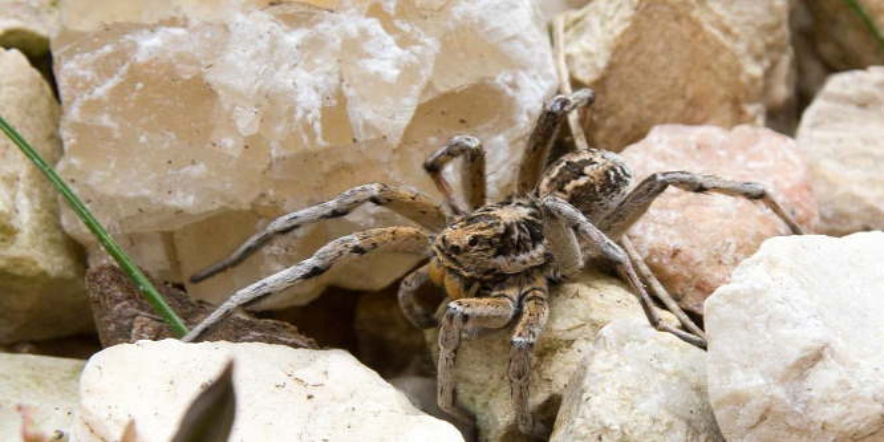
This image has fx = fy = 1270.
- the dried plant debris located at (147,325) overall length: 23 mm.
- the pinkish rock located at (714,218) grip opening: 21 mm.
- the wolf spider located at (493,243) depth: 137 mm.
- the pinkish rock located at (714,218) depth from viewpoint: 143 mm.
